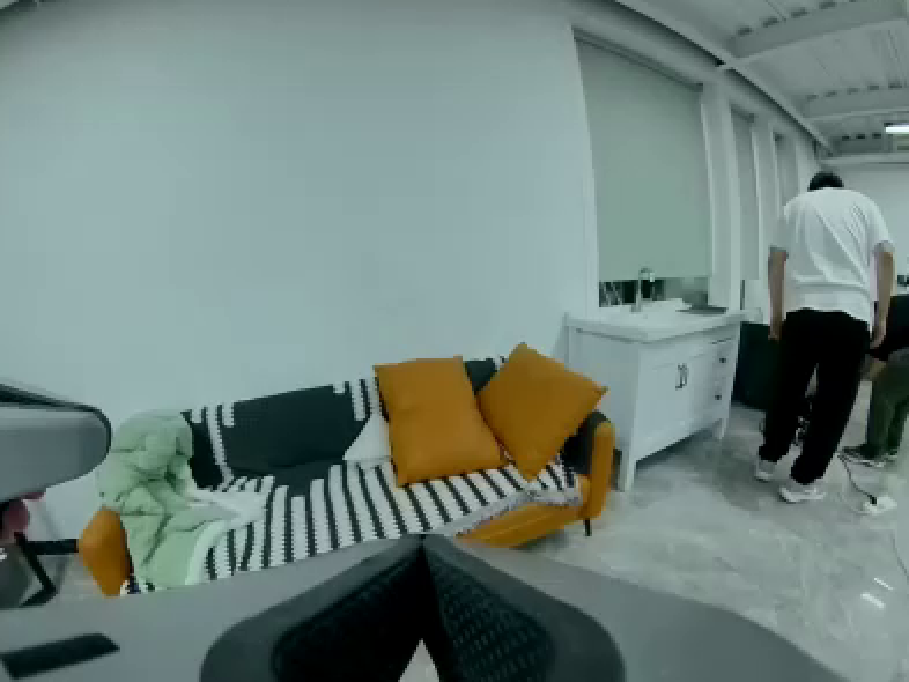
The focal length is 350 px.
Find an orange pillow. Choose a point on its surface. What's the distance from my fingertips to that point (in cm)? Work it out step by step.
Where the fingertips would meet: at (399, 529), depth ≈ 10.7 cm
Orange pillow: at (440, 435), depth ≈ 121.9 cm
Ahead = object depth - fingertip depth = 121.9 - 10.7 = 111.2 cm
Right of the fingertips ≈ 7.5 cm
Down from the fingertips ≈ 19.6 cm
Distance = √(ahead² + right² + down²) = √(111.2² + 7.5² + 19.6²) = 113.2 cm
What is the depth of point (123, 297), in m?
1.138
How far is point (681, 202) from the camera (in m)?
2.111
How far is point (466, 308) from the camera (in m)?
1.579
